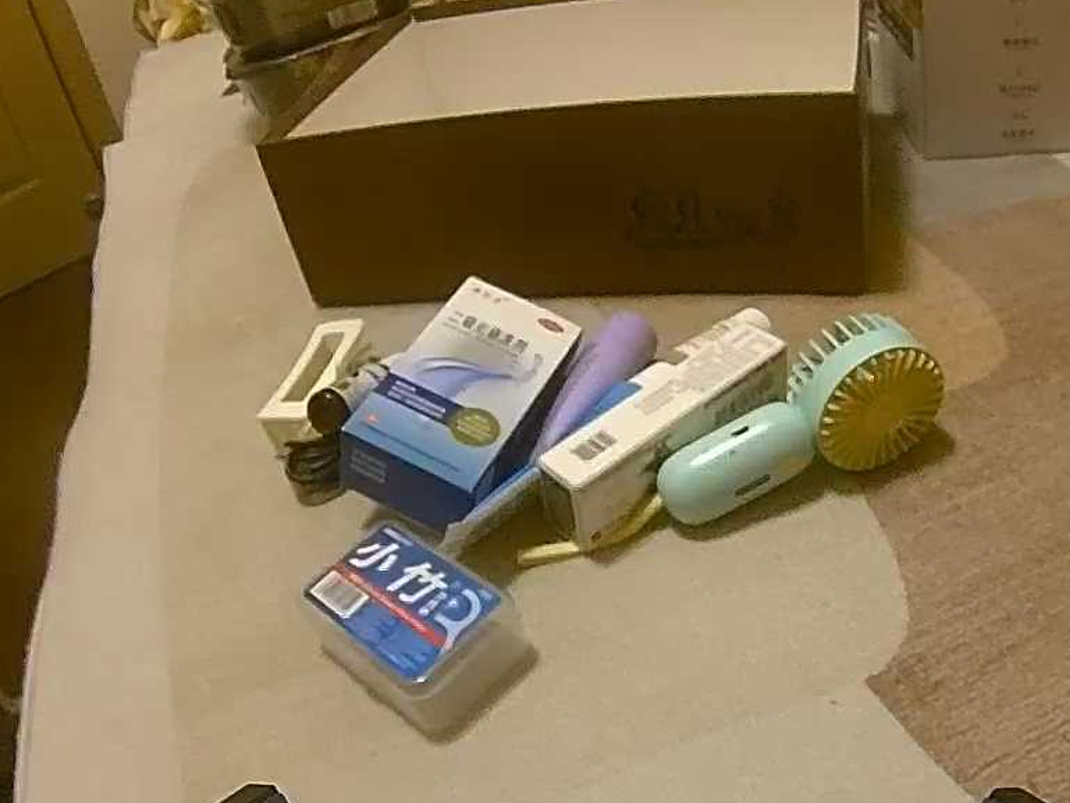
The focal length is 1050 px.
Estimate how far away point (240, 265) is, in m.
0.696
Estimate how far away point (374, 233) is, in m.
0.576
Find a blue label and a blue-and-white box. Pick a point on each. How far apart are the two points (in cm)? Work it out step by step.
Blue label: at (398, 597), depth ≈ 39.6 cm
Blue-and-white box: at (452, 416), depth ≈ 44.6 cm
Offset across the image ≈ 7.7 cm
Depth offset = 44.6 - 39.6 = 5.0 cm
Distance = √(offset across the image² + depth offset²) = √(7.7² + 5.0²) = 9.2 cm
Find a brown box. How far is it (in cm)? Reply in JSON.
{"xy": [661, 132], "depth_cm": 49.5}
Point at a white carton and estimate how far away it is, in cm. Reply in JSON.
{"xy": [600, 472], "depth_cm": 41.7}
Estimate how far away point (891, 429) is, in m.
0.435
